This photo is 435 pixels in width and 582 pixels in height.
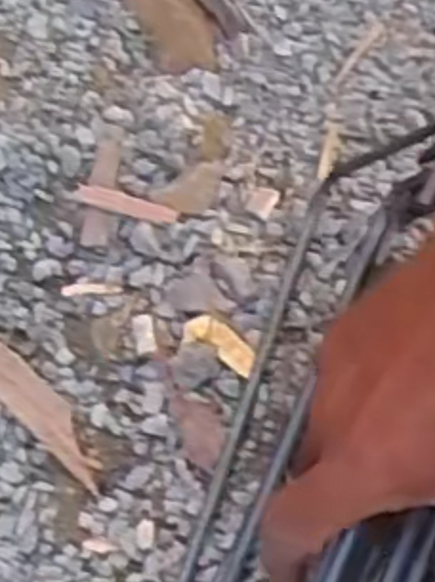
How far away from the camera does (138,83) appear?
1.897 feet

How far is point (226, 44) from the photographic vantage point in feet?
1.940

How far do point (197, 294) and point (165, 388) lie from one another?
4.9 centimetres

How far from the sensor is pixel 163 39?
0.585m

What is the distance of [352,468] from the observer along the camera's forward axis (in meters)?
0.368

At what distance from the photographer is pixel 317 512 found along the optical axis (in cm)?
37.2

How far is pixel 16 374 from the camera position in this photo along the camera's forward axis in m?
0.512

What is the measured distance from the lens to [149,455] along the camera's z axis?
1.698 feet

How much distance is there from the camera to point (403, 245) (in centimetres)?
57.1

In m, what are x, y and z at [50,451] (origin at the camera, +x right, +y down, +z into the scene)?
(-0.078, 0.075, 0.507)

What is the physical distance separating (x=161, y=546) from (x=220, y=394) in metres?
0.076

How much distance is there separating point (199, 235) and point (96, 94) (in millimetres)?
98

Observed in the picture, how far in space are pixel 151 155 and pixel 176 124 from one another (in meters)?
0.023

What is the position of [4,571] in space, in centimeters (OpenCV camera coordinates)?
(-9.6, 12.5, 49.0)

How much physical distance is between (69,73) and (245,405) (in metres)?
0.202

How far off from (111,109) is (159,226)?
0.073m

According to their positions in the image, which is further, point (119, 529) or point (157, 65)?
point (157, 65)

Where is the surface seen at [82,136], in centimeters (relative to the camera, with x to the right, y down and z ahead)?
(-7.1, -8.2, 56.3)

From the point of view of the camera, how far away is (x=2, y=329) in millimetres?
527

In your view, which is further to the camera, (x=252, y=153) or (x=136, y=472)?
(x=252, y=153)
